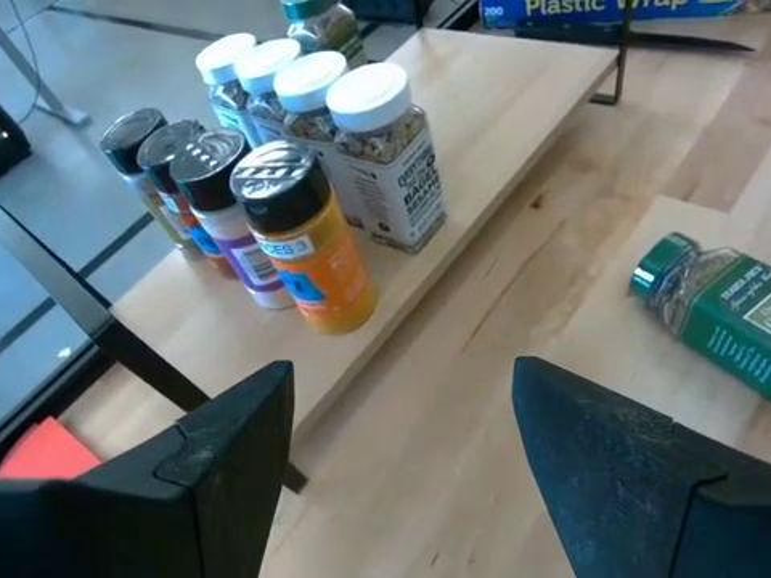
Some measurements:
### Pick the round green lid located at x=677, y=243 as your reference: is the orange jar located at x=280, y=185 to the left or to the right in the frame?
left

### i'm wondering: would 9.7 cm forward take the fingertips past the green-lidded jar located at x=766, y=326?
no

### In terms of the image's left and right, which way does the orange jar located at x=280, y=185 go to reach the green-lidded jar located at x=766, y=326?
right

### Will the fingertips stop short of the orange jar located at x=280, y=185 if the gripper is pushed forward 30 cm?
no

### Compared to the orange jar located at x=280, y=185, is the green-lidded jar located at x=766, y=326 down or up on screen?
down

